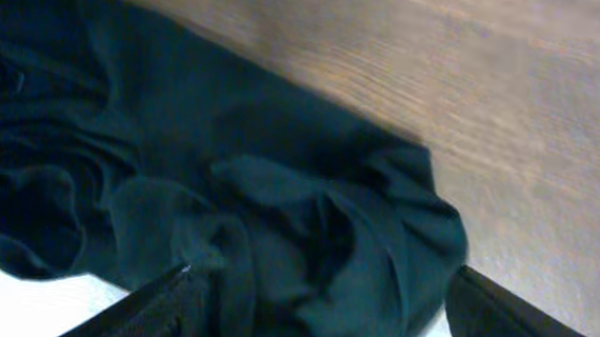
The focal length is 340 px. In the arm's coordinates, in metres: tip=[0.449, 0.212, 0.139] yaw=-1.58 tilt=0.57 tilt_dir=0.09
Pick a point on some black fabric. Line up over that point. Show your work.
Black fabric: pixel (172, 160)
Where the gripper would land: (333, 245)
Error right in the image ~ -0.108 m
Error up in the image ~ 0.050 m
Image right, in the arm's axes = (cos(yaw), sin(yaw)) = (cos(-1.58), sin(-1.58)) = (-0.009, -1.000)
Image up, in the arm's axes = (-sin(yaw), cos(yaw)) = (1.000, -0.009)
Move = error right * image right + error up * image up = -0.108 * (-0.009, -1.000) + 0.050 * (1.000, -0.009) = (0.051, 0.108) m
New position = tip + move = (0.449, 0.212) + (0.051, 0.108) = (0.500, 0.320) m
Length of the move = sqrt(0.051**2 + 0.108**2) = 0.119 m
Lined up before the move (within 0.02 m)? 0.119 >= 0.02, so no
